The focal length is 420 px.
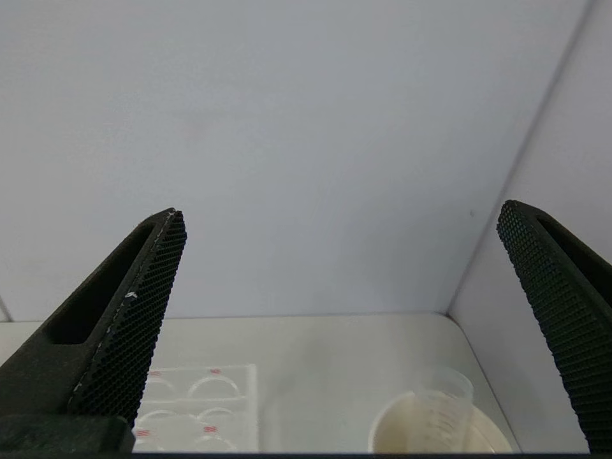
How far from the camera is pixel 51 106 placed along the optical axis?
0.243 meters

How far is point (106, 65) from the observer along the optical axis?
0.232 m

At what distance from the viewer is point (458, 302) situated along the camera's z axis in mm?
392

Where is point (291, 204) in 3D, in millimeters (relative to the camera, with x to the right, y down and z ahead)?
(-11, -19, 309)

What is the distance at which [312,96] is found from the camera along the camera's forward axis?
0.847 ft

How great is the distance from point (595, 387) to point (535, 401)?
0.250m

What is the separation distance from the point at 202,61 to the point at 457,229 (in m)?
0.236

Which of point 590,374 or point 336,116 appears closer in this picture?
point 590,374

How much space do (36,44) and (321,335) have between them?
28.5cm

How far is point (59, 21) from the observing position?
0.216m

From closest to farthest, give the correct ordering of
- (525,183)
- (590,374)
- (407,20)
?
(590,374), (407,20), (525,183)

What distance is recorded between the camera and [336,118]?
10.62 inches

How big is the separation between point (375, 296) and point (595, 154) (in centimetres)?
21.2

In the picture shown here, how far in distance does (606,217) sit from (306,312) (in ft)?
0.807

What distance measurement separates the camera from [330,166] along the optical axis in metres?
0.292

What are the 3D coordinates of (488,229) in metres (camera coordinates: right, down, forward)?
(0.150, 0.000, 0.341)

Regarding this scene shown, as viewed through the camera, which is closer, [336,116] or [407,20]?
[407,20]

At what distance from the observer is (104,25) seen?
0.219 m

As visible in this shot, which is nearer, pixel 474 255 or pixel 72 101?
pixel 72 101

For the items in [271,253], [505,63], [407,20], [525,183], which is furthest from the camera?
[271,253]

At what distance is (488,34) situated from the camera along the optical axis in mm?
247

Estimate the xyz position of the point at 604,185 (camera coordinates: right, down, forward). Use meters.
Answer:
(0.165, -0.024, 0.226)

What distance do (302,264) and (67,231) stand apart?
0.179m
